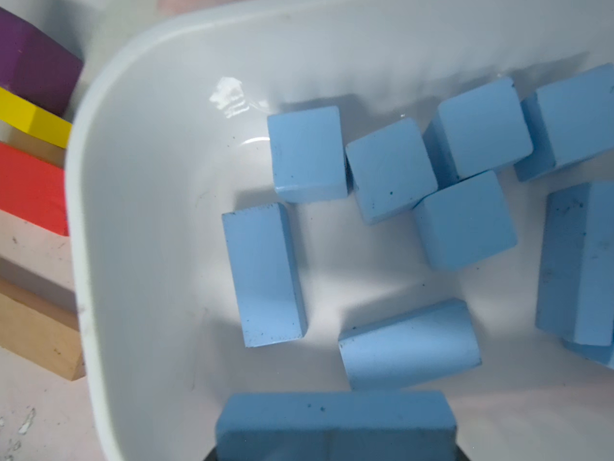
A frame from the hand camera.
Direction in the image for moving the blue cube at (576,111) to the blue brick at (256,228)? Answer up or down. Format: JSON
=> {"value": "down"}
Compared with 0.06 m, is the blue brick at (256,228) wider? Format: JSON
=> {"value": false}
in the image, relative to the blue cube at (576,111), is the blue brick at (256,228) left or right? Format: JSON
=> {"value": "left"}
